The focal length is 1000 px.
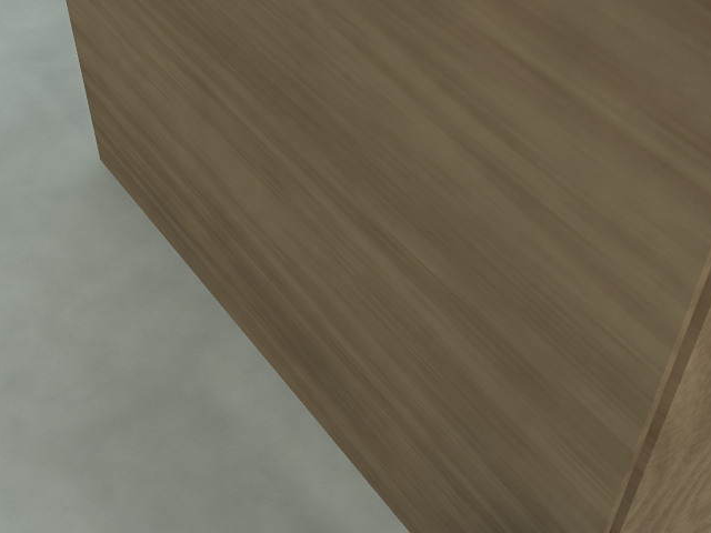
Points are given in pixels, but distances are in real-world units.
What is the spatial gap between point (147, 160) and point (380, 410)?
8.97 inches

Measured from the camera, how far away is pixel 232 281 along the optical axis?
546 millimetres

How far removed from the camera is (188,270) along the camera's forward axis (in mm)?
601

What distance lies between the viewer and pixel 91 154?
0.675 meters

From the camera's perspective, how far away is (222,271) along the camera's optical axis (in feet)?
1.815

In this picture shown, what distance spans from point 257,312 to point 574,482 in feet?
0.794

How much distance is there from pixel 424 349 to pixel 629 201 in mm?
148

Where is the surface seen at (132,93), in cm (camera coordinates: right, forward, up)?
(-12.2, 55.5, 9.5)

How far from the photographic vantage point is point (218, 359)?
55.4cm

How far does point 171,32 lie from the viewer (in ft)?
1.537

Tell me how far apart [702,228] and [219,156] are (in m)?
0.293

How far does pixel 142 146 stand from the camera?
58.0cm

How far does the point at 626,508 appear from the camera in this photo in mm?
319

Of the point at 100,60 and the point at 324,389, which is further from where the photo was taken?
the point at 100,60

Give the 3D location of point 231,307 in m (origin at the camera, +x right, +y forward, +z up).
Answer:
(-0.070, 0.567, -0.023)

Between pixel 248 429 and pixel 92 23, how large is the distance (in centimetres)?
24.1

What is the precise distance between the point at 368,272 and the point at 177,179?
192 mm

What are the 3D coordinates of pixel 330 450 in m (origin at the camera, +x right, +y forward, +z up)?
(-0.013, 0.513, -0.094)

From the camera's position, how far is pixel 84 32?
0.582 m
